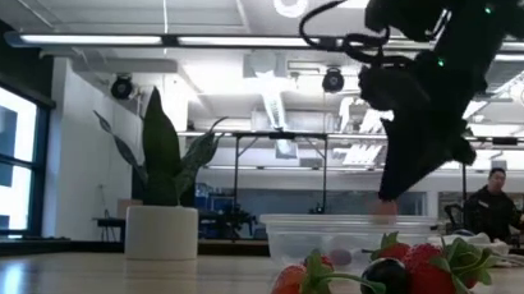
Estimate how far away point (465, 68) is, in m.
0.38
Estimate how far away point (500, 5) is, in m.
0.38
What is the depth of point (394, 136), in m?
0.41
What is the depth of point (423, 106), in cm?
34.3
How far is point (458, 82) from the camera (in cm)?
38.6
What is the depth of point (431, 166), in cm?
41.7
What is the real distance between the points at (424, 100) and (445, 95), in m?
0.06
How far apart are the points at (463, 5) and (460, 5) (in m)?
0.003
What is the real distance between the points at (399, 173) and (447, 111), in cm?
7.2
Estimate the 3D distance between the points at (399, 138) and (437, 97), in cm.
5.2
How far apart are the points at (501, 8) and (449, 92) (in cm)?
8.7
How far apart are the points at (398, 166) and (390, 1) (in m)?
0.16
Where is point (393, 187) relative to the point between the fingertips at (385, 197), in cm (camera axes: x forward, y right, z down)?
-1.2, 0.5, -1.0
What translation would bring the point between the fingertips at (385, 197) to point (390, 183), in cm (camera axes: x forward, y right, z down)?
-1.0, 0.3, -1.4
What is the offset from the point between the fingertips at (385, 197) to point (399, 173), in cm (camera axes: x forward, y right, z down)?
-1.8, 1.0, -2.4
